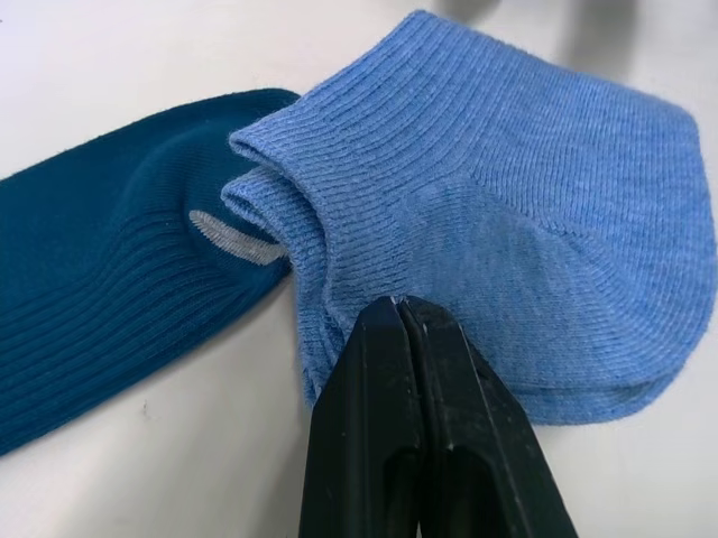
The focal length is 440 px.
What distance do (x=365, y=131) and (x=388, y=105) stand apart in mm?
11

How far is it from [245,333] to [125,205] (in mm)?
48

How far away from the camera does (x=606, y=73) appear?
0.163 metres

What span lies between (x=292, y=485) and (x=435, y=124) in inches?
3.67

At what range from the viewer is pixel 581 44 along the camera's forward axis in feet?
0.563

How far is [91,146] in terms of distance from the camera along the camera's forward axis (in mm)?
132

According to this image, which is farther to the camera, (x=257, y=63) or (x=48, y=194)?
(x=257, y=63)

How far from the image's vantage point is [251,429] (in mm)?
102

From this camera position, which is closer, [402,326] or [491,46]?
[402,326]

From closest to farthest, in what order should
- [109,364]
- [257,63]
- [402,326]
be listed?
[402,326], [109,364], [257,63]

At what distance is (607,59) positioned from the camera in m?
0.166

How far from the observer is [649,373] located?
85mm

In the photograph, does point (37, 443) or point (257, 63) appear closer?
point (37, 443)

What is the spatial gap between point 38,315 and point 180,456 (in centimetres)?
5.0

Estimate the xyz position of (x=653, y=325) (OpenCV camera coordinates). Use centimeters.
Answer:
(6.0, 1.2, 8.9)

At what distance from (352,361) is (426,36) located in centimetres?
9.4

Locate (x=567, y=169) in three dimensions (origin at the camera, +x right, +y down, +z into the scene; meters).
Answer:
(0.054, -0.025, 0.112)

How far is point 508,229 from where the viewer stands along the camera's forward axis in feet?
0.340

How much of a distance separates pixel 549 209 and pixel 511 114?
3.1 centimetres

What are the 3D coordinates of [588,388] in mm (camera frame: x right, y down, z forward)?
(46, 24, 86)

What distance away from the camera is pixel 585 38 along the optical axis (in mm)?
173

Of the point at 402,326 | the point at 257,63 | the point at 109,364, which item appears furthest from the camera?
the point at 257,63

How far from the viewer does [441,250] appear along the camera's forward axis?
104 millimetres
